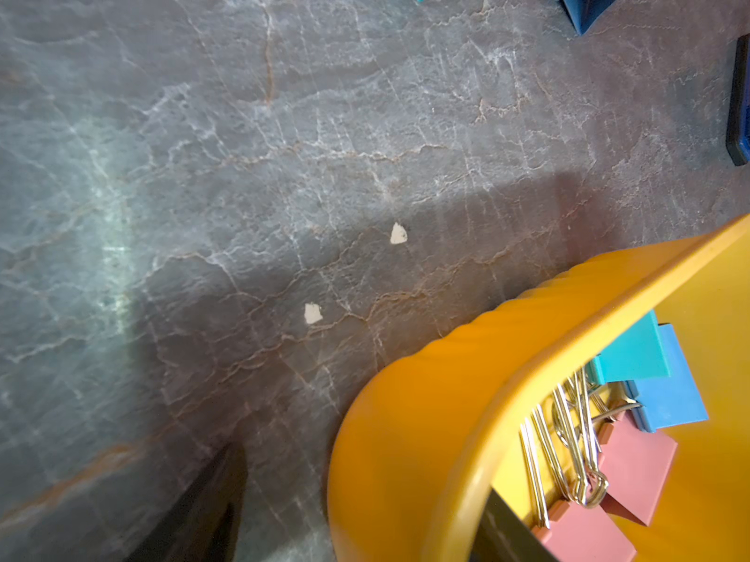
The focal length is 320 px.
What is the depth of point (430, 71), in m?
0.142
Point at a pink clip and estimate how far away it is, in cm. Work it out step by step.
Location: (637, 457)
Edges: (612, 514), (641, 431)
Size in pixels = √((641 − 612)² + (514 − 431)²) = 88 px
True size ≈ 4.4 cm
Depth = focal length × true size ÷ size in pixels = 320 × 4.4 ÷ 88 = 16.0 cm
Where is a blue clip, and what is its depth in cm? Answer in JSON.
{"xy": [671, 401], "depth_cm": 16.4}
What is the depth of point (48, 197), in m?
0.081
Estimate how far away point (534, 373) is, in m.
0.066
